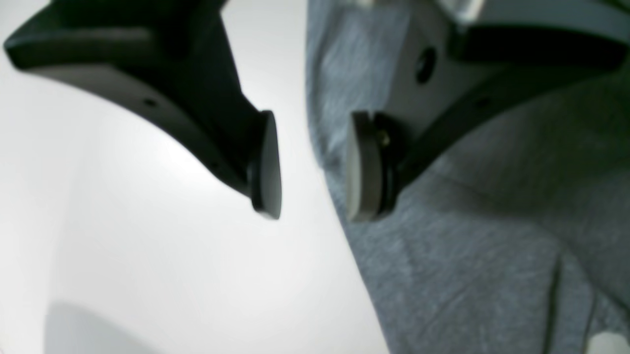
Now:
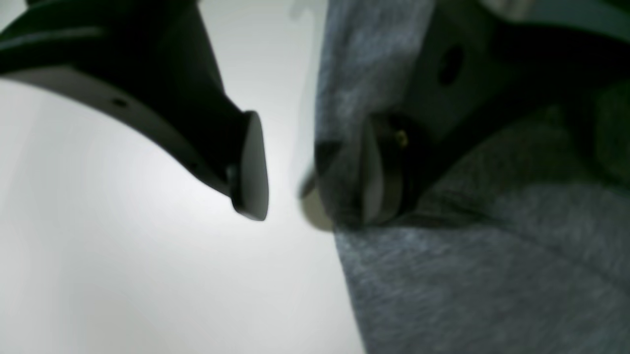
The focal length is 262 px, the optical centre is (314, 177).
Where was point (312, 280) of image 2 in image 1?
[314, 200]
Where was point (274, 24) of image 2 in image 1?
[276, 41]
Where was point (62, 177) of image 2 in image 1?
[133, 152]
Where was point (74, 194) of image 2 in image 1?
[147, 163]
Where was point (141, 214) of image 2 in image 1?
[202, 172]
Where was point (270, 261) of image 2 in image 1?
[290, 193]
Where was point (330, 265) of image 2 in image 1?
[324, 191]
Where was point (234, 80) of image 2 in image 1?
[252, 81]
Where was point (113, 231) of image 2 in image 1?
[184, 184]
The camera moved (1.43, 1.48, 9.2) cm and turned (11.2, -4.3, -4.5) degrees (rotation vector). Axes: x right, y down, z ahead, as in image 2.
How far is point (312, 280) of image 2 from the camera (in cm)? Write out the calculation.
In image 1: (314, 200)
Lens distortion: small
With the camera's turn undone = (314, 200) rotated by (-11.2, 4.3, 4.5) degrees = (330, 254)
Parallax in y = 254 - 280 = -26 px
Pixels from centre = 254 - 177 = 77 px
Depth = (focal length · move down - pixels from centre · move ahead) / parallax = (262 · 1.48 - 77 · 9.2) / (-26) = (387.76 - 708.4) / (-26) = -320.64 / (-26) = 12.3 cm
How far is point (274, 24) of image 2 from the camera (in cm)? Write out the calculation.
In image 1: (276, 41)
Lens distortion: small
With the camera's turn undone = (276, 41) rotated by (-11.2, 4.3, 4.5) degrees = (306, 100)
Parallax in y = 100 - 24 = 76 px
Pixels from centre = 100 - 177 = -77 px
Depth = (focal length · move down - pixels from centre · move ahead) / parallax = (262 · 1.48 - (-77) · 9.2) / 76 = (387.76 - (-708.4)) / 76 = 1096.16 / 76 = 14.4 cm
